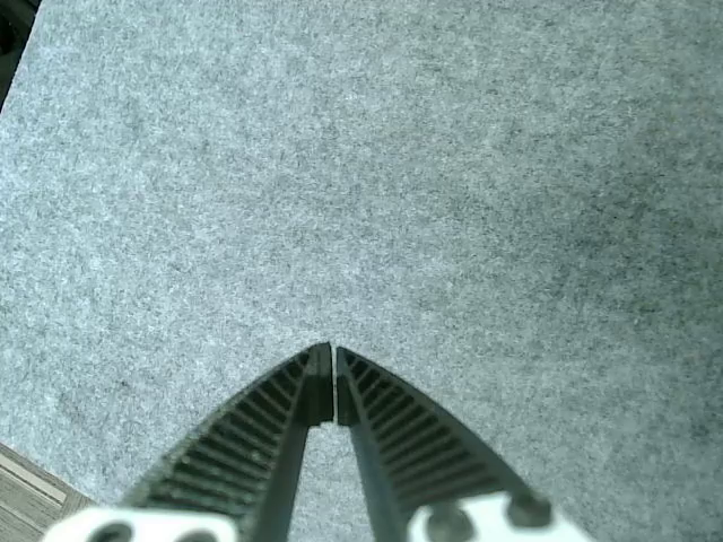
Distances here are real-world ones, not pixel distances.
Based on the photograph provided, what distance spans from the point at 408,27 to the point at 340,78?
47 millimetres

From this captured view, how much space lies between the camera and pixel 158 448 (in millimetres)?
318

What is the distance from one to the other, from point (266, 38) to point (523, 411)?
0.860 ft

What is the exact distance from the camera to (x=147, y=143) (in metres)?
0.325

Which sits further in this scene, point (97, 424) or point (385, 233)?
point (97, 424)

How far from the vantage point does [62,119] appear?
1.114ft

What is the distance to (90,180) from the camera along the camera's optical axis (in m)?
0.333

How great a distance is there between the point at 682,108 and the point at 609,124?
0.035 metres

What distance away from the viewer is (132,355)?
32.4cm

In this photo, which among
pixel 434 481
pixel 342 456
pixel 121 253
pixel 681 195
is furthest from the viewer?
pixel 121 253

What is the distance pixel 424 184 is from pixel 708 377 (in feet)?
0.572

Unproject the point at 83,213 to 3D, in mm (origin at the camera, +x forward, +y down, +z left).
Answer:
(334, -38, 180)

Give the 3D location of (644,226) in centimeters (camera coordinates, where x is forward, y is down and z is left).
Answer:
(26.3, -2.3, -14.6)

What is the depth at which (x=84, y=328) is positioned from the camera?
1.087ft

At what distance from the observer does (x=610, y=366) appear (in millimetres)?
265

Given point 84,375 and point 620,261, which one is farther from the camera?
point 84,375

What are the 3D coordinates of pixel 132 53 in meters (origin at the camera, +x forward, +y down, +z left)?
(0.329, -0.141, 0.146)

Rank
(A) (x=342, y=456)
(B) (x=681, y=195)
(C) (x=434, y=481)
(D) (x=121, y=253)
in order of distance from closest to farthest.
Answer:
(C) (x=434, y=481) → (B) (x=681, y=195) → (A) (x=342, y=456) → (D) (x=121, y=253)

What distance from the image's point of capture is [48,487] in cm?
111.0

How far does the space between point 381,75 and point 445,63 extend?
3.7 cm

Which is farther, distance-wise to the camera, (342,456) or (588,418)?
(342,456)

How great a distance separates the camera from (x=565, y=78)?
27.2 cm

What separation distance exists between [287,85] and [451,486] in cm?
27.6
